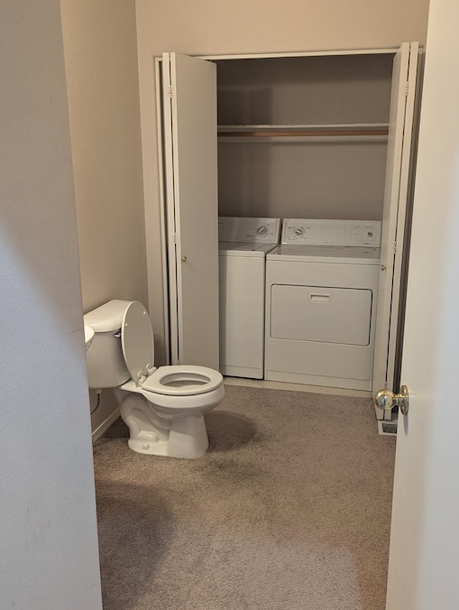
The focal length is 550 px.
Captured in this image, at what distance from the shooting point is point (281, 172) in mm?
3955

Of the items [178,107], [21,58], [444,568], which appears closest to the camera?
[444,568]

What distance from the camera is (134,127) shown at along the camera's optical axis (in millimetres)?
3102

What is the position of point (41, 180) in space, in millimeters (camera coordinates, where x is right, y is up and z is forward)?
(-367, 244, 1094)

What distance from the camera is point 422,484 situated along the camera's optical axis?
0.99 metres

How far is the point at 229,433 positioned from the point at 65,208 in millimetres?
2001

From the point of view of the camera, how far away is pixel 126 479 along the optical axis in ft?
8.31

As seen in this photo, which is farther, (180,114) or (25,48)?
(180,114)

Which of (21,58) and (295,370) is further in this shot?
(295,370)

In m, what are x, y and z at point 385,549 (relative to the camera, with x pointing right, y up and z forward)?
(0.58, -0.91, 2.03)

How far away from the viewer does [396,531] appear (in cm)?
123

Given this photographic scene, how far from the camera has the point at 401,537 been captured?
116 cm

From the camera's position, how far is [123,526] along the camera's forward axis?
2194 millimetres

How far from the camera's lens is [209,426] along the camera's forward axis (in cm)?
304

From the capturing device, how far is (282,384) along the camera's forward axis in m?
3.59

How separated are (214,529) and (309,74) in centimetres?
301

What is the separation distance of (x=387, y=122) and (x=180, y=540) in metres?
2.90

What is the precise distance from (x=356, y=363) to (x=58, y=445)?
250 centimetres

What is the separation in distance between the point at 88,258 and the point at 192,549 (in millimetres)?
1368

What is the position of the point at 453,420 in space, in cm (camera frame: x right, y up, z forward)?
(33, -17, 81)

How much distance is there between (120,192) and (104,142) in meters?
0.29

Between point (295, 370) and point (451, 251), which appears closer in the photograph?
point (451, 251)

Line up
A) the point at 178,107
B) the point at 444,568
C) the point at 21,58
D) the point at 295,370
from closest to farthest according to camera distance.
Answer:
1. the point at 444,568
2. the point at 21,58
3. the point at 178,107
4. the point at 295,370
